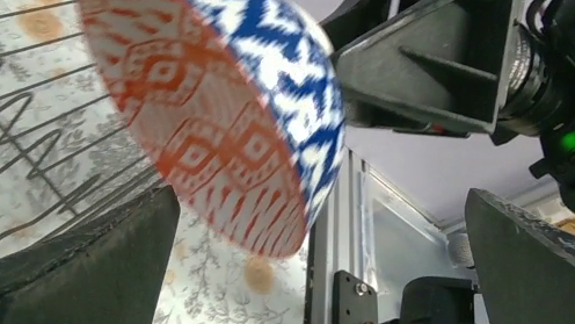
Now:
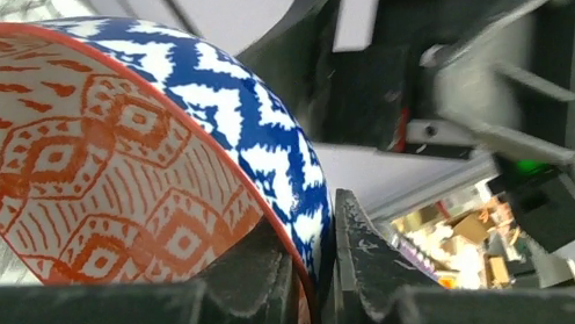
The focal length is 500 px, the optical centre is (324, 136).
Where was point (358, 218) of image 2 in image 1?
moved
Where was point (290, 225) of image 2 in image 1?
moved
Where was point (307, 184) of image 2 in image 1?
moved
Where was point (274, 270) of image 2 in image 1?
on the gripper
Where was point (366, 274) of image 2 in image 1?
on the gripper
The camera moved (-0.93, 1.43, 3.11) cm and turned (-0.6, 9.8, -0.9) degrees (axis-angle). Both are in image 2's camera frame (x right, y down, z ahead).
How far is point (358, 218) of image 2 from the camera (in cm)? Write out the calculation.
Match in image 1: it moved, so can't triangulate
Depth ≈ 11.3 cm
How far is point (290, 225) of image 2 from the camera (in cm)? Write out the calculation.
Match in image 1: it moved, so can't triangulate
Depth ≈ 9.5 cm
